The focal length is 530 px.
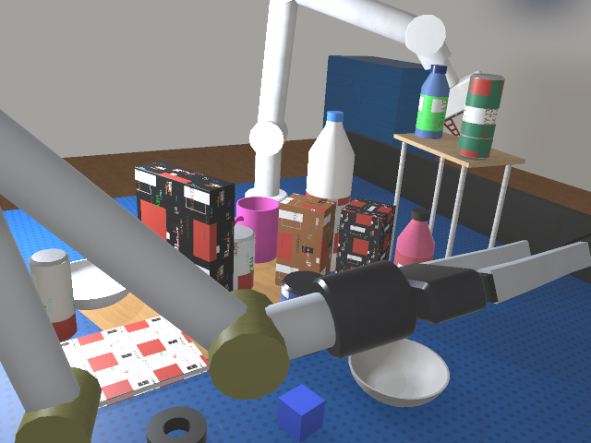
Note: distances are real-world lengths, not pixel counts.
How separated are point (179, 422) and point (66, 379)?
20.6 centimetres

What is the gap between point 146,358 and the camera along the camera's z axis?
2.463 feet

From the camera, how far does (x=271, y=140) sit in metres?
1.285

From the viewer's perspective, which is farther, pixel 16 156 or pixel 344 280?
pixel 344 280

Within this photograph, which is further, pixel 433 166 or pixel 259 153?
pixel 433 166

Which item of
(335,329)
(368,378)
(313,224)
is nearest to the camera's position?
(335,329)

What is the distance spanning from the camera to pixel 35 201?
1.217 feet

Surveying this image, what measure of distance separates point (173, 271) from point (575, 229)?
96.4 cm

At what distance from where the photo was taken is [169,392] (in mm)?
703

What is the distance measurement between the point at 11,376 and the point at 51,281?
32.1cm

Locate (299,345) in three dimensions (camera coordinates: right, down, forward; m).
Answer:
(0.003, 0.100, 0.425)

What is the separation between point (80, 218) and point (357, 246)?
1.806 feet

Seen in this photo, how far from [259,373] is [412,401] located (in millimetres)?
326

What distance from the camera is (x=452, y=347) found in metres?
0.840

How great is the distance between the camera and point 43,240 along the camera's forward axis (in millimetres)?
1115

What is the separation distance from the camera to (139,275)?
39.0 centimetres

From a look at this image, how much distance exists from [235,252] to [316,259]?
0.143 meters

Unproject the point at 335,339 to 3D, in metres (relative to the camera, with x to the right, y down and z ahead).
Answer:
(0.033, 0.097, 0.437)

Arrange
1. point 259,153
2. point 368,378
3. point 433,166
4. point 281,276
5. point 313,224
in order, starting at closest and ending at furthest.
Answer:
point 368,378 < point 313,224 < point 281,276 < point 259,153 < point 433,166

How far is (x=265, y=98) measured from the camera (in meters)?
1.267

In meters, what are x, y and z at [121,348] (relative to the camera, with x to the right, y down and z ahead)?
(-0.253, 0.185, 0.769)

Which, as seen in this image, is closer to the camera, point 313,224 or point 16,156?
point 16,156

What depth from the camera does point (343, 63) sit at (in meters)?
2.520
